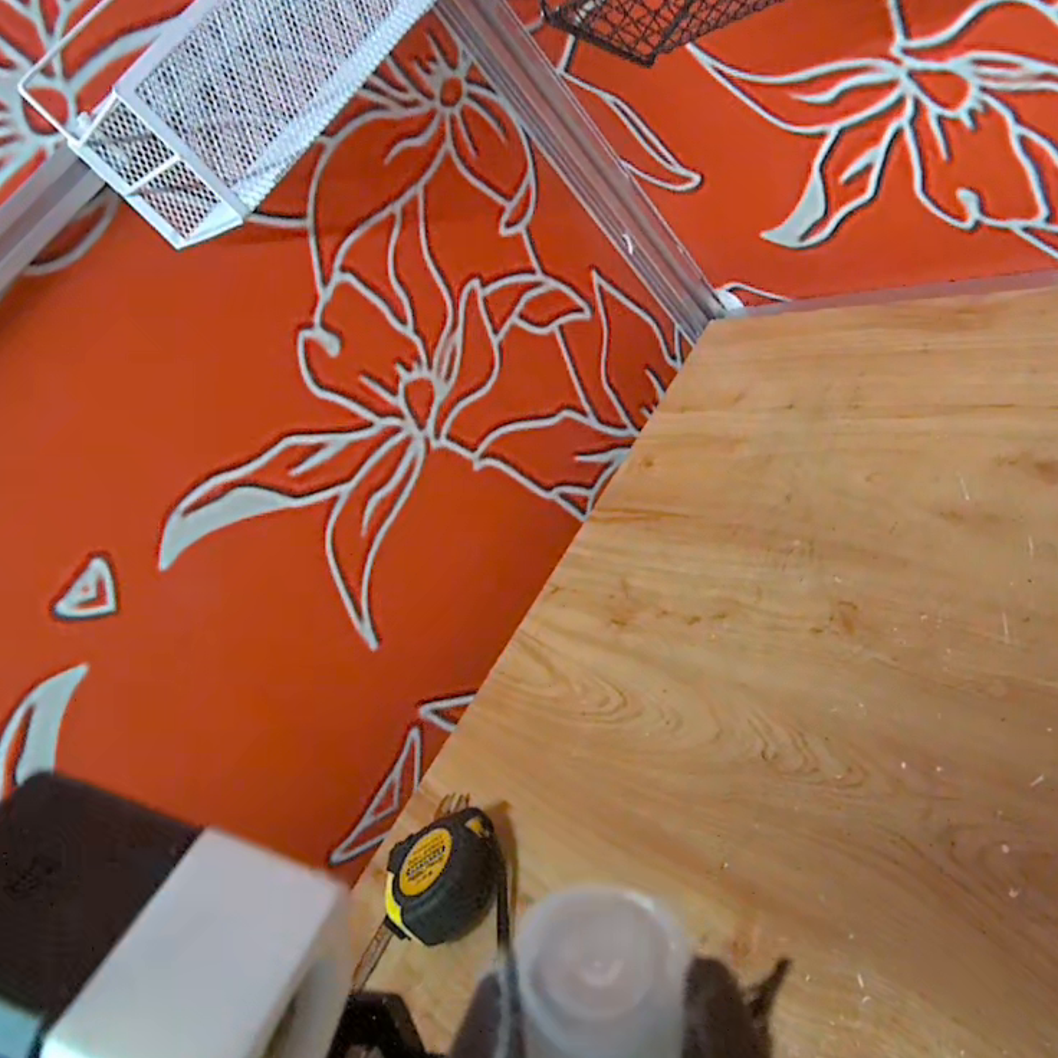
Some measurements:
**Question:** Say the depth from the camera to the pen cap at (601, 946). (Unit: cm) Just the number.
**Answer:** 8.6

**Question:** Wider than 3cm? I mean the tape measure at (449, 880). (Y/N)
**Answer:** Y

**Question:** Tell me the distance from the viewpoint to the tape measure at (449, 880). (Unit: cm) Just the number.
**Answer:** 57.3

